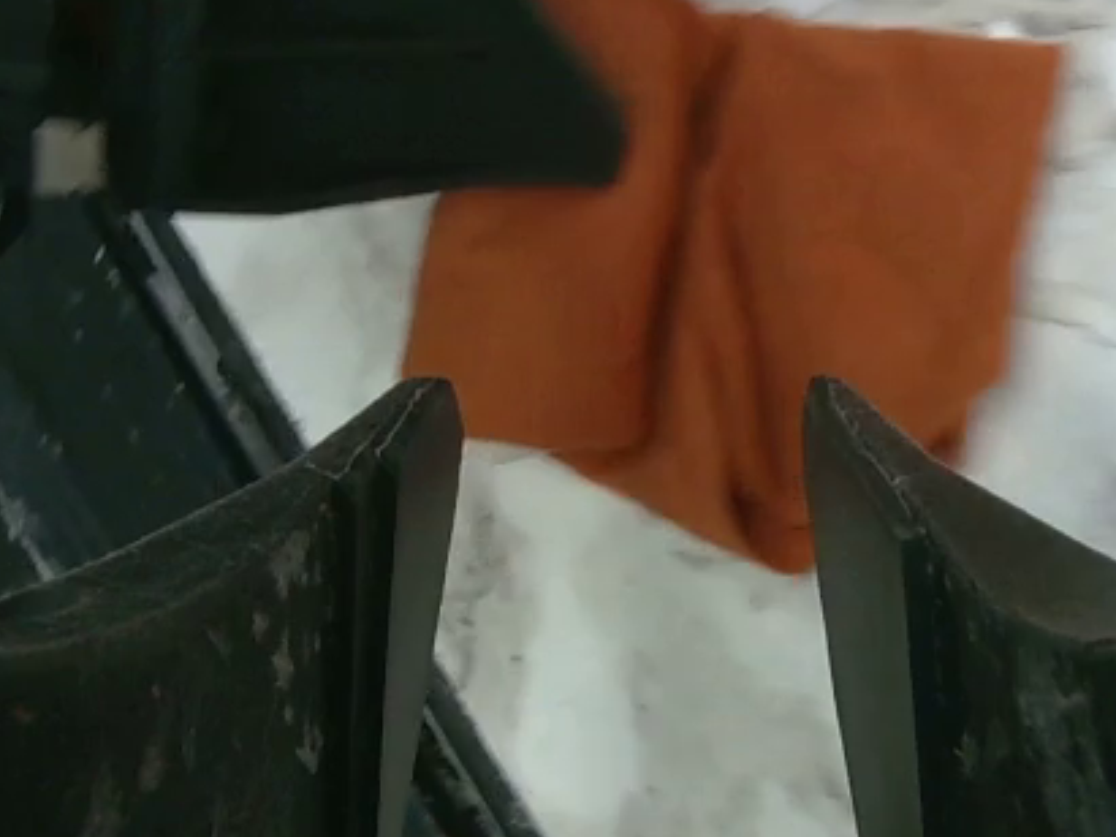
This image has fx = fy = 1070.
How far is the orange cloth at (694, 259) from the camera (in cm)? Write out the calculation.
True size ≈ 10.7 cm
Endpoints: (441, 204), (1006, 328)
Size in the image = sqrt((1006 - 441)^2 + (328 - 204)^2) = 578 px
Distance = focal length * true size / size in the image = 1070 * 10.7 / 578 = 19.8 cm
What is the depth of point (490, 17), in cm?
16.7
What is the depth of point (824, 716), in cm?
20.5
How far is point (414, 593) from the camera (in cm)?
11.7
